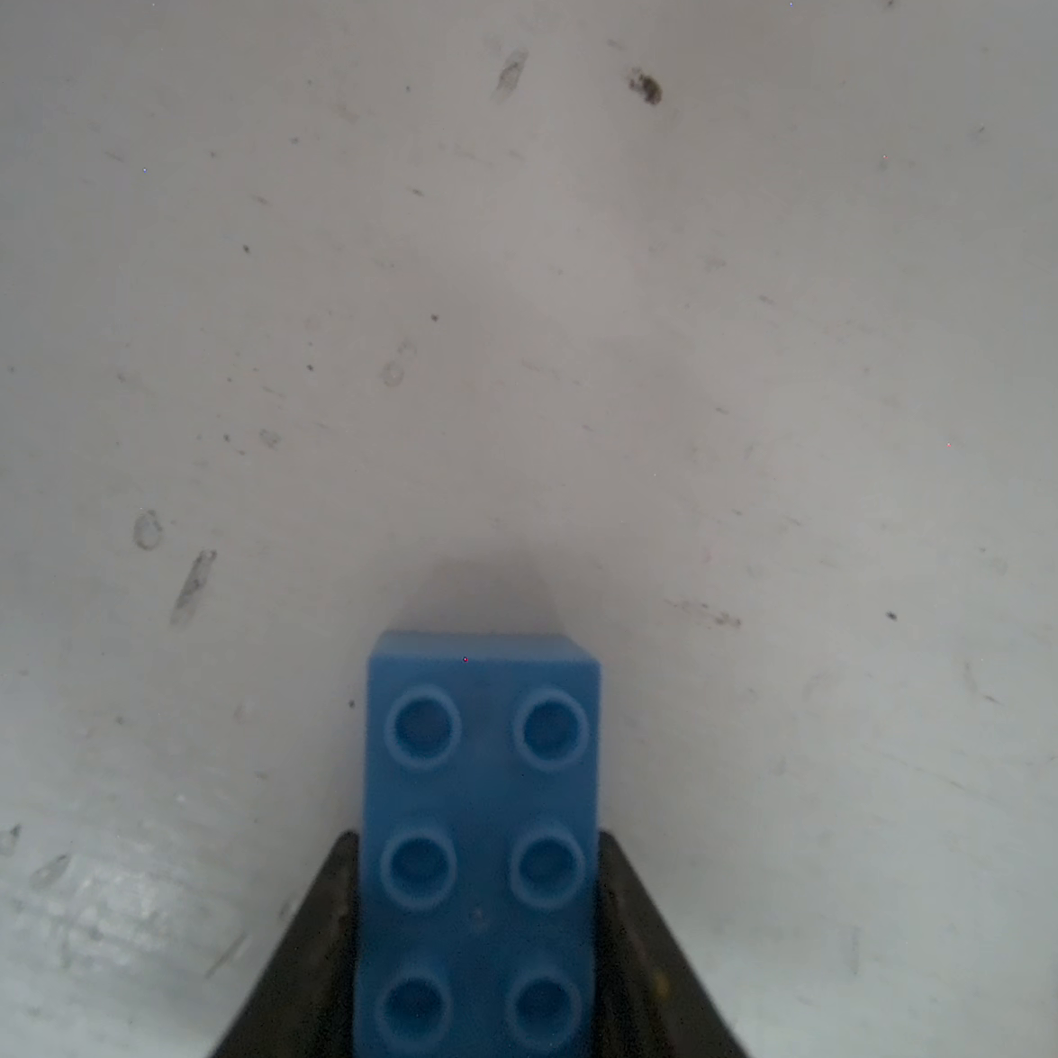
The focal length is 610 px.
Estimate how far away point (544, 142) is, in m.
0.102
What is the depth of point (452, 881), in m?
0.077
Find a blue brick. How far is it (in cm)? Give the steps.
Location: (484, 707)
Edges: (361, 850), (595, 855)
Size in the image = √((595 - 361)² + (855 - 850)²) = 234 px
Physical size ≈ 3.1 cm
Distance = focal length · physical size / size in the image = 610 · 3.1 / 234 = 8.1 cm
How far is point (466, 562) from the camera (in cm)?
9.9
